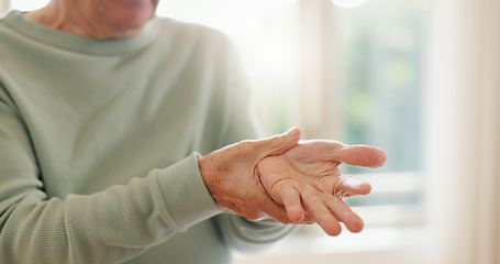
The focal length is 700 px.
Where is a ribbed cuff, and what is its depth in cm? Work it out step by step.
Position in the image: (186, 194)
Opposite edges: (178, 162), (193, 223)
Size in the image = sqrt((193 - 178)^2 + (223 - 162)^2) = 63 px
Real size: about 8.5 cm
Distance = focal length * real size / size in the image = 700 * 8.5 / 63 = 94.4 cm
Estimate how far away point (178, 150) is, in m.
1.138
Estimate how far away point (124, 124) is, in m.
1.150
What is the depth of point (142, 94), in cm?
117.5
